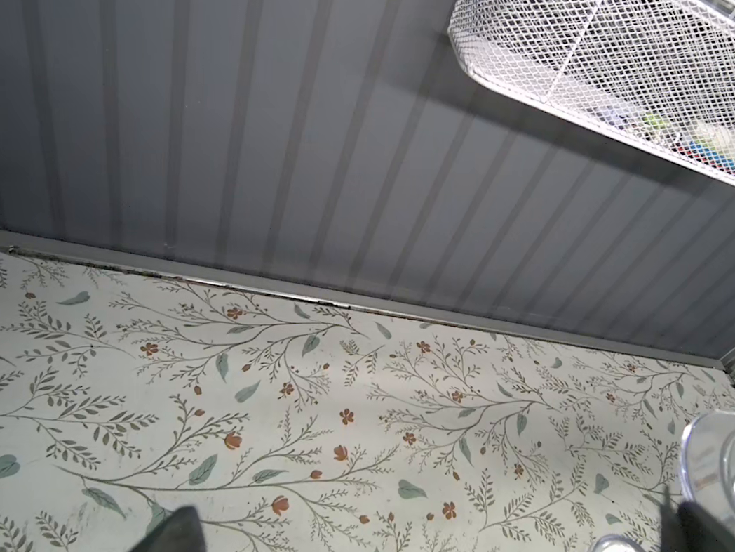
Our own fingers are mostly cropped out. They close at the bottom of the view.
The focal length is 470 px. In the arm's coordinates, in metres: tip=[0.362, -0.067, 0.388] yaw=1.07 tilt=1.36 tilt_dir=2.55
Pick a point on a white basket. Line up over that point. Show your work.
White basket: pixel (576, 33)
Going straight down, the gripper lands: below the picture
Error right in the picture ≈ 0.099 m
Error up in the picture ≈ 0.315 m
Picture right, in the arm's axes = (cos(yaw), sin(yaw)) = (cos(1.07), sin(1.07)) = (0.480, 0.877)
Picture up, in the arm's axes = (-sin(yaw), cos(yaw)) = (-0.877, 0.480)
Move = error right * picture right + error up * picture up = 0.099 * (0.480, 0.877) + 0.315 * (-0.877, 0.480) = (-0.229, 0.238) m
New position = tip + move = (0.362, -0.067) + (-0.229, 0.238) = (0.133, 0.171) m
Distance to move = sqrt((-0.229)^2 + 0.238^2) = 0.330 m
Already lined up (within 0.02 m)? 0.330 >= 0.02, so no
